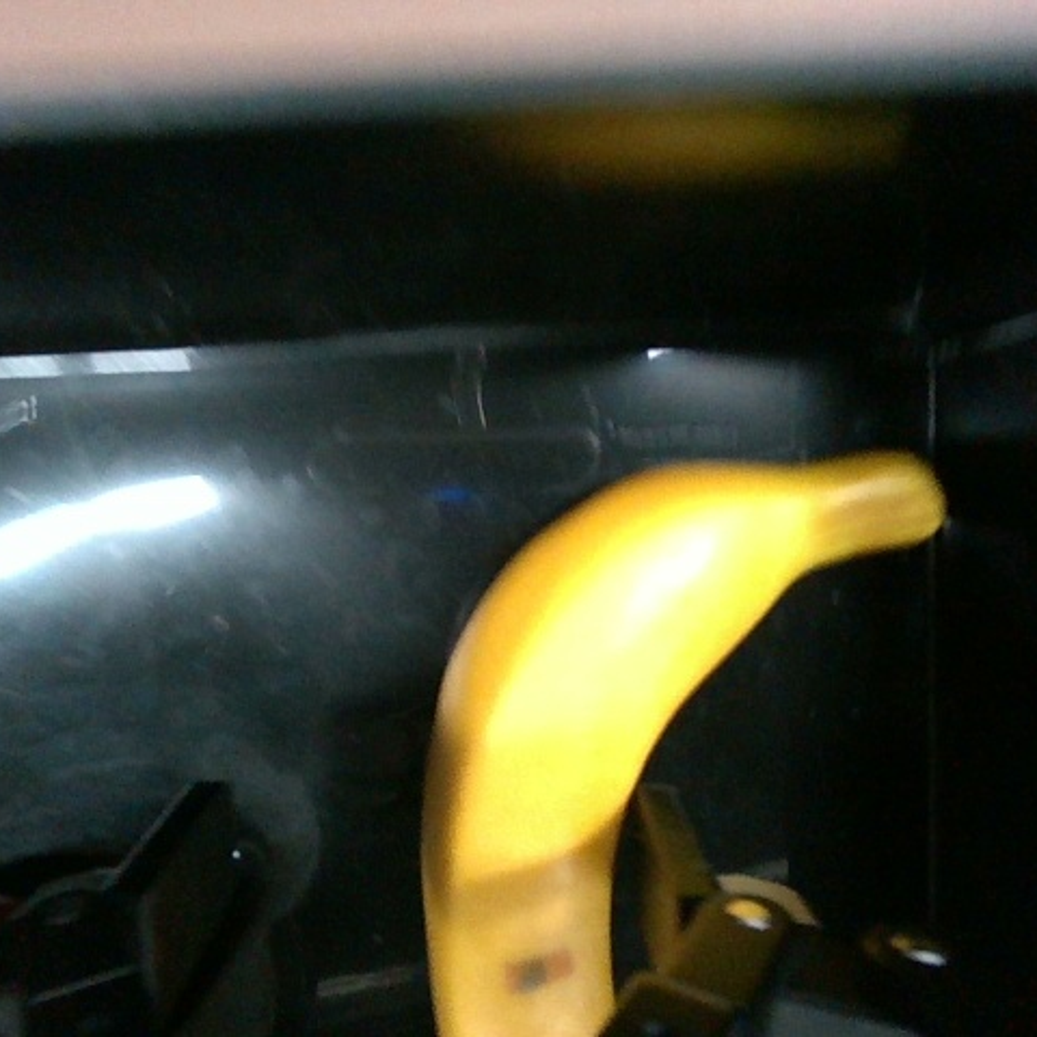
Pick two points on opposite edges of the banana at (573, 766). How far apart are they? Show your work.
Actual size ≈ 10.6 cm
Endpoints: (432, 976), (776, 466)
Size in pixels = √((776 - 432)² + (976 - 466)²) = 615 px
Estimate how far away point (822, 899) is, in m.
0.183
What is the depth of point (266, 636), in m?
0.176
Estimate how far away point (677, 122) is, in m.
0.088
